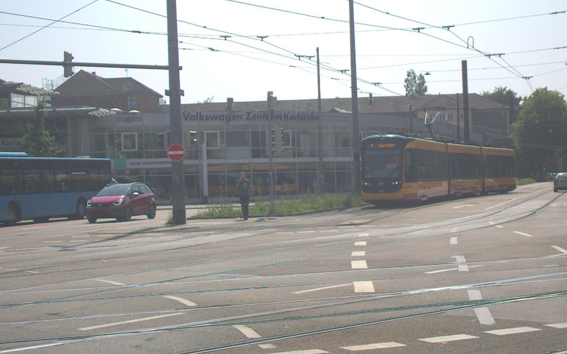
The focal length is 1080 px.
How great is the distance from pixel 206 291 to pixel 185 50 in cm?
2324

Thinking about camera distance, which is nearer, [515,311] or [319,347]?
[319,347]

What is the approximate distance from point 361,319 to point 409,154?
40977 millimetres

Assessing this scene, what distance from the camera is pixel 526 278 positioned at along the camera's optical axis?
48.8 feet

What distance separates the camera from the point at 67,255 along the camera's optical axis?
22.9m

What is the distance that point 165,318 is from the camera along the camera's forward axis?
11576 mm

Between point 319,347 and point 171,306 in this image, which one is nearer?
point 319,347

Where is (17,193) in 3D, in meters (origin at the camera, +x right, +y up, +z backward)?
(-10.86, -0.68, -44.17)

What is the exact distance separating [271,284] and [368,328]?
469 cm

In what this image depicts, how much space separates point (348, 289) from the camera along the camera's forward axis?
1399 cm

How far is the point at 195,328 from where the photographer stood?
10620mm

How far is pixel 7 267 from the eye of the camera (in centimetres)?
1978

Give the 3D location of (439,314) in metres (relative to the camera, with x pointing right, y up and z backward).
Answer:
(1.64, -1.43, -11.38)

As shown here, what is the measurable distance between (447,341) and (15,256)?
1529 centimetres

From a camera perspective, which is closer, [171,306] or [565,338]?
[565,338]

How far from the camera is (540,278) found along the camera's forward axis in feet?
48.9

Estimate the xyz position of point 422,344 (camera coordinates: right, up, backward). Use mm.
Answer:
(1198, -1435, -9341)

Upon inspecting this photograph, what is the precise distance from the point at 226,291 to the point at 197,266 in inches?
168

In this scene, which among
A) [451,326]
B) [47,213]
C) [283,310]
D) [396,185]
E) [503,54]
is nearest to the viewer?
[451,326]

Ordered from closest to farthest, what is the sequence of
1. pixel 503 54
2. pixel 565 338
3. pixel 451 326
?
pixel 565 338 → pixel 451 326 → pixel 503 54

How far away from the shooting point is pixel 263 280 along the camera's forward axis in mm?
15712

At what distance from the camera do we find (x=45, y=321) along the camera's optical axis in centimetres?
1160

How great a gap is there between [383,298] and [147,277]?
478 centimetres
